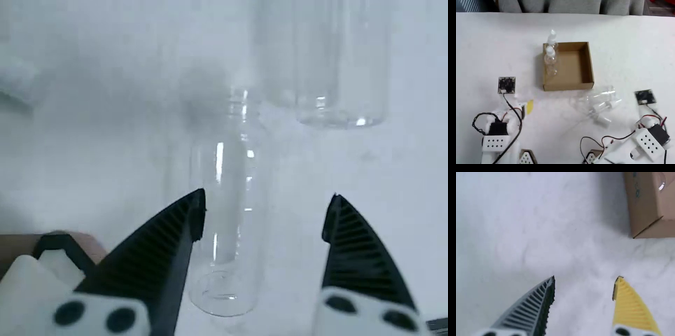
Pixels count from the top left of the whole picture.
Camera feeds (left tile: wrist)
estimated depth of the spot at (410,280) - 229 mm
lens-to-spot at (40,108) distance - 148 mm
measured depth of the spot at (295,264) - 202 mm
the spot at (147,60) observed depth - 153 mm
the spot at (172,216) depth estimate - 117 mm
